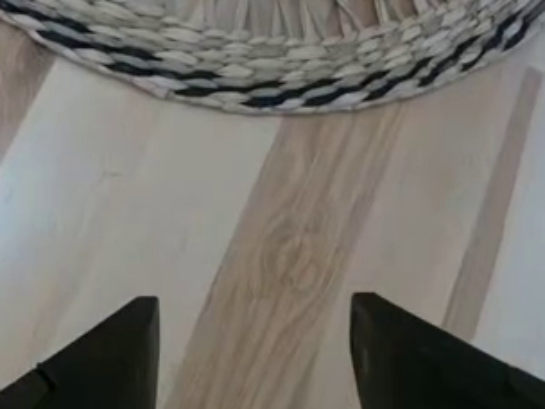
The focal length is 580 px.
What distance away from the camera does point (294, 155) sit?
0.23m

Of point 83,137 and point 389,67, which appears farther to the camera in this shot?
point 389,67

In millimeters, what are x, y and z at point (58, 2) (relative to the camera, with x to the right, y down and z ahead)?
(-78, -73, 204)

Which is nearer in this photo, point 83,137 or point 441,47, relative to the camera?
point 83,137

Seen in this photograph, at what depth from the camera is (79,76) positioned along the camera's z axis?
0.674 ft

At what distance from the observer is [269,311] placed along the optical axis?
21.3cm

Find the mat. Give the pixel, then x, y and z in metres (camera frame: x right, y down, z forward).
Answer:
(255, 2), at (-0.007, -0.078, 0.227)

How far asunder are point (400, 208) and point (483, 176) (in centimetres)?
4.0

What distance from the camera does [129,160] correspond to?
0.676 feet

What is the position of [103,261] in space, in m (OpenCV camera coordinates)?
(-0.059, 0.020, 0.198)

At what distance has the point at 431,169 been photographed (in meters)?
0.24

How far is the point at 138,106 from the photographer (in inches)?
8.28

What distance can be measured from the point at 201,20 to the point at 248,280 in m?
0.10

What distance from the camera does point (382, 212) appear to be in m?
0.23

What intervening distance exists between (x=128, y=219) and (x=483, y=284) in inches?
5.60

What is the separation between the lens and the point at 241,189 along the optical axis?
21.7cm

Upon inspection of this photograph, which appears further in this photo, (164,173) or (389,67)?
(389,67)

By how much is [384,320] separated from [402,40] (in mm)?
174
